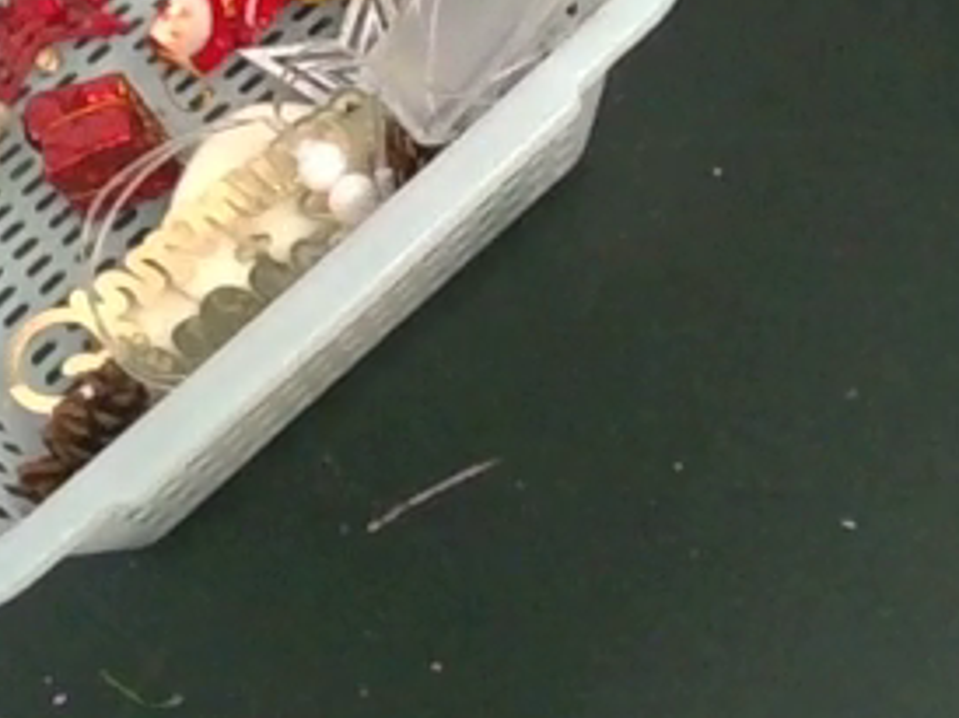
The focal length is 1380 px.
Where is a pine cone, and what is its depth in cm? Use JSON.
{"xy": [110, 394], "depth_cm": 38.0}
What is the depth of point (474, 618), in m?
0.38
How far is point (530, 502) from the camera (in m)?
0.39
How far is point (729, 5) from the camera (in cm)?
45.0
